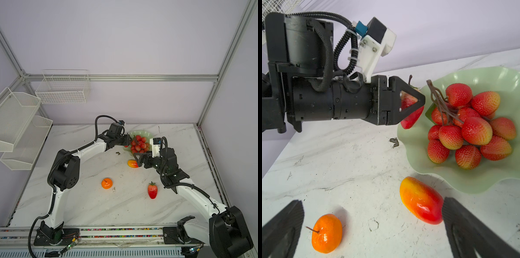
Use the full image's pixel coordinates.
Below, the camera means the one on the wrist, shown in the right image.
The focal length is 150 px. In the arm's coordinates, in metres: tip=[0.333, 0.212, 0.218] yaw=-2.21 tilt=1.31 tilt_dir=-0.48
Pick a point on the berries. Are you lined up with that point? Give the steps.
Berries: pixel (475, 130)
Spot straight below the gripper: (439, 249)
Gap right in the image ≈ 0.103 m
Gap up in the image ≈ 0.108 m
Image right, in the arm's axes = (cos(yaw), sin(yaw)) = (cos(-2.21), sin(-2.21)) = (-0.597, -0.803)
Image up, in the arm's axes = (-sin(yaw), cos(yaw)) = (0.803, -0.597)
Move = gap right × image right + gap up × image up = 0.103 × (-0.597, -0.803) + 0.108 × (0.803, -0.597) = (0.025, -0.147) m
Target = tip + move = (0.333, 0.212) + (0.025, -0.147) = (0.358, 0.065) m
Distance to move = √(0.025² + (-0.147)²) = 0.149 m
Lined up (within 0.02 m)? 0.149 ≥ 0.02, so no
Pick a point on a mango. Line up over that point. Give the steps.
Mango: pixel (420, 200)
Spot straight below the gripper: (439, 249)
Gap right in the image ≈ -0.002 m
Gap up in the image ≈ 0.050 m
Image right, in the arm's axes = (cos(yaw), sin(yaw)) = (cos(-2.21), sin(-2.21)) = (-0.597, -0.803)
Image up, in the arm's axes = (-sin(yaw), cos(yaw)) = (0.803, -0.597)
Move = gap right × image right + gap up × image up = -0.002 × (-0.597, -0.803) + 0.050 × (0.803, -0.597) = (0.041, -0.028) m
Target = tip + move = (0.333, 0.212) + (0.041, -0.028) = (0.374, 0.184) m
Distance to move = √(0.041² + (-0.028)²) = 0.050 m
Already lined up (within 0.02 m)? 0.050 ≥ 0.02, so no
